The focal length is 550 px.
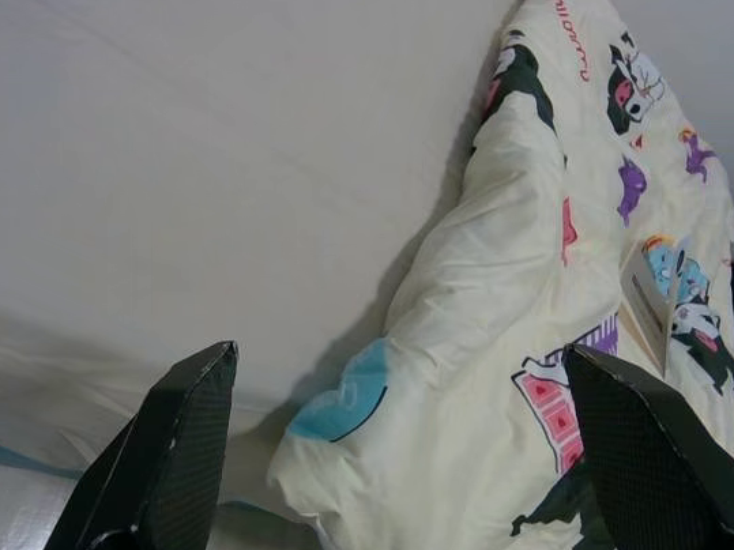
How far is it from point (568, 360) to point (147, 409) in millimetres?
85

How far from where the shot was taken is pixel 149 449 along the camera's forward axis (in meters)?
0.074

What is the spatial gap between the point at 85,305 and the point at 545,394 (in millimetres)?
343

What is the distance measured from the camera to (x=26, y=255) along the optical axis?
285 millimetres

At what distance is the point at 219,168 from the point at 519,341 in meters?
0.270

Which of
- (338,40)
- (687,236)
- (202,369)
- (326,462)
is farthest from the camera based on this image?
(687,236)

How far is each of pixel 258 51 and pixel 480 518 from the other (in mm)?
395

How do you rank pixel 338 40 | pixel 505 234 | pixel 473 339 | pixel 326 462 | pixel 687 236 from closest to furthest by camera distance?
pixel 326 462 < pixel 473 339 < pixel 505 234 < pixel 338 40 < pixel 687 236

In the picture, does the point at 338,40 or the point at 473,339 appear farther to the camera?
the point at 338,40

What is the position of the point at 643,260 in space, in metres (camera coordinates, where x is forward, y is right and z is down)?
(0.764, 0.398, -0.021)

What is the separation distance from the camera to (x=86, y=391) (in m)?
0.328

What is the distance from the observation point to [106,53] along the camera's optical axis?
35.3 cm

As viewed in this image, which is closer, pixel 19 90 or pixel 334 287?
pixel 19 90

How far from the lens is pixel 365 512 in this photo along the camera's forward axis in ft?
1.004

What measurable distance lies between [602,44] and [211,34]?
0.688m

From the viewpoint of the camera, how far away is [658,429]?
0.079 meters

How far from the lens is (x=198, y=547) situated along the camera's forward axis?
8.5 cm

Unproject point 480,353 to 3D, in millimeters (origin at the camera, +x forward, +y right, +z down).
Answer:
(392, 84, 57)

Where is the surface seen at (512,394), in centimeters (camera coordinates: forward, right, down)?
(41.4, 11.4, 9.2)

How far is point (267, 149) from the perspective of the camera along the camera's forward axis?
40.3 cm

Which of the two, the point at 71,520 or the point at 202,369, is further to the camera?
the point at 202,369

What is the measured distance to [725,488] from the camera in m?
0.068

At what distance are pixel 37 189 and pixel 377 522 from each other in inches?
10.83
